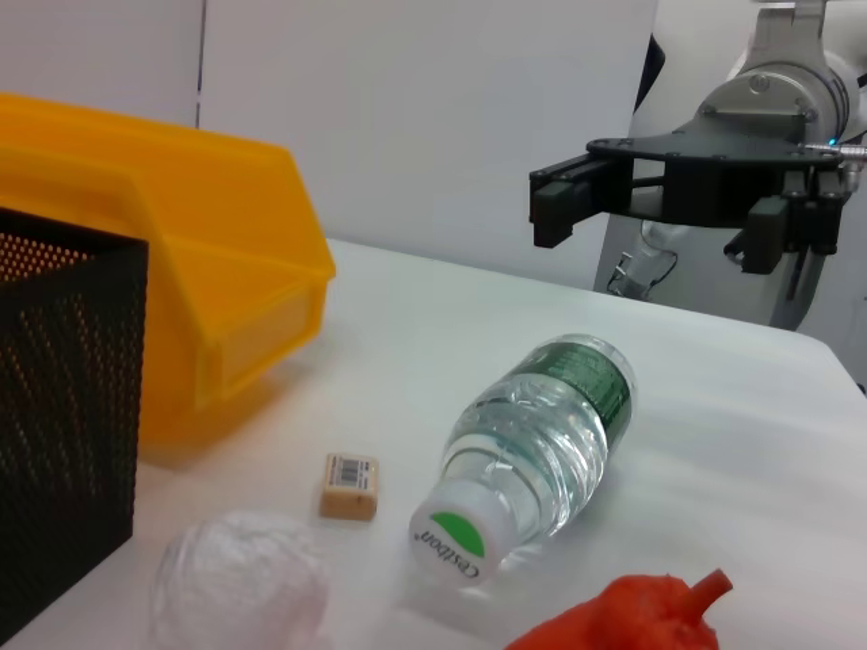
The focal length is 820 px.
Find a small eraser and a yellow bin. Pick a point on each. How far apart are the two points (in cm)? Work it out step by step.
Small eraser: at (350, 484), depth ≈ 33.4 cm
Yellow bin: at (241, 267), depth ≈ 45.2 cm
Gap across the image ≈ 11.9 cm
Depth gap = 45.2 − 33.4 = 11.8 cm
Distance = √(gap across the image² + depth gap²) = √(11.9² + 11.8²) = 16.8 cm
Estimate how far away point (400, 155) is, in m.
0.776
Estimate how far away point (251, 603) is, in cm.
27.5
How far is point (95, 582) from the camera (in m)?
0.274
